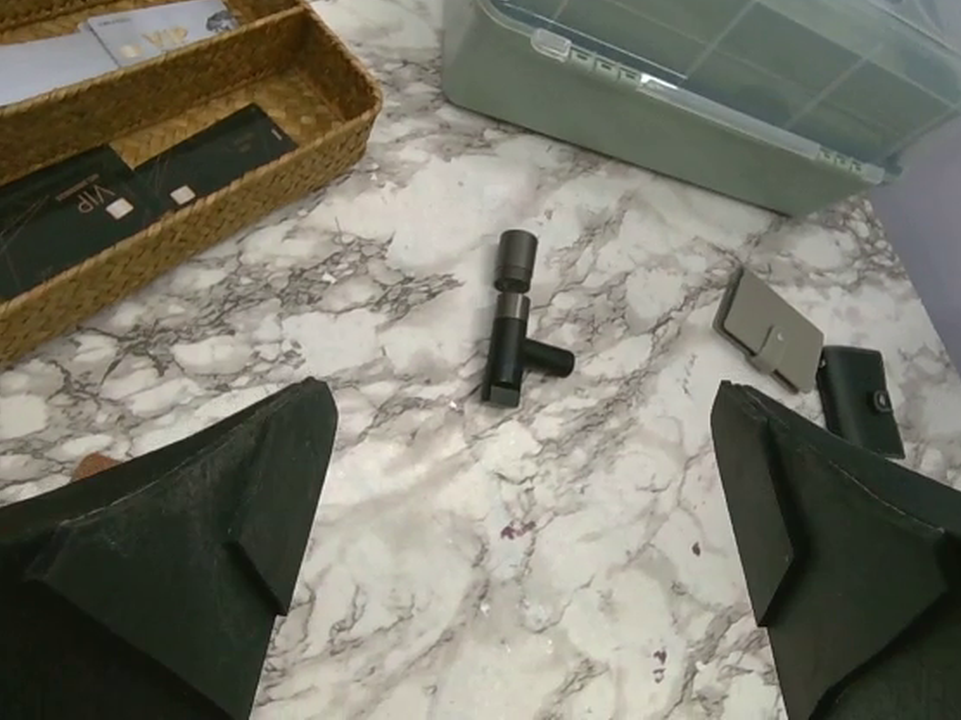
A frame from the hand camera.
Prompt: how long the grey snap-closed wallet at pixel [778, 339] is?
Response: 11.1 centimetres.

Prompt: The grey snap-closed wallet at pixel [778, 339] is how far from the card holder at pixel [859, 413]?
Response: 10.5 centimetres.

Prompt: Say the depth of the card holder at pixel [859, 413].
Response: 60.9 centimetres.

